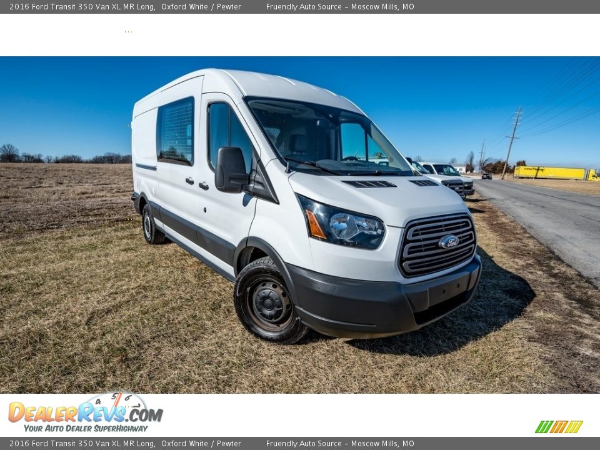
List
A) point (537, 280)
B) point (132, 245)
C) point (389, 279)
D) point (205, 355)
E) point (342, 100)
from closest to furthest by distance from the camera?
point (389, 279) < point (205, 355) < point (342, 100) < point (537, 280) < point (132, 245)

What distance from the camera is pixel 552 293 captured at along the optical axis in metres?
4.10

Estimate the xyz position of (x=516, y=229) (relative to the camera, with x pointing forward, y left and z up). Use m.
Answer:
(8.20, -5.71, -0.11)

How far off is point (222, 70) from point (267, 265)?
6.99ft

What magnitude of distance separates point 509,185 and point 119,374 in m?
39.1

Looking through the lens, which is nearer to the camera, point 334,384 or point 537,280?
point 334,384

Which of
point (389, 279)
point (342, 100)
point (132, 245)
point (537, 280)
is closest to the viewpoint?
point (389, 279)

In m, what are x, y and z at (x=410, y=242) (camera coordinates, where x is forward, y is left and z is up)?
(2.31, -0.82, -0.13)

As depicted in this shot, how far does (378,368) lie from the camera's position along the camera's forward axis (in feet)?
8.49

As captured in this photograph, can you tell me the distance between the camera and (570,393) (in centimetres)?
237

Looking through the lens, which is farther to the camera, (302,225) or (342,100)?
(342,100)

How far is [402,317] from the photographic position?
2.26 m

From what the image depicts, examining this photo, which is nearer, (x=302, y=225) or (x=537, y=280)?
(x=302, y=225)

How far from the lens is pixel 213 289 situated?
3.98m

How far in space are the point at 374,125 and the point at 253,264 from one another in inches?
92.8

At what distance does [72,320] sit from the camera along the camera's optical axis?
3.16 meters

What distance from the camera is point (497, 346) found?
9.50ft

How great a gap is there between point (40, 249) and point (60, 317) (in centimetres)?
299

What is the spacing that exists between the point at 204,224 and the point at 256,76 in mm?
1729

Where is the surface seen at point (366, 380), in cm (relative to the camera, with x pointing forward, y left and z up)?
(246, -53, -123)

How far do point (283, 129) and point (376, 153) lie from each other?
1.19 metres

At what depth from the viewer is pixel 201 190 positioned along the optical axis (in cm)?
357

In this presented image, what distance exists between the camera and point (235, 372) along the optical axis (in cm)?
250
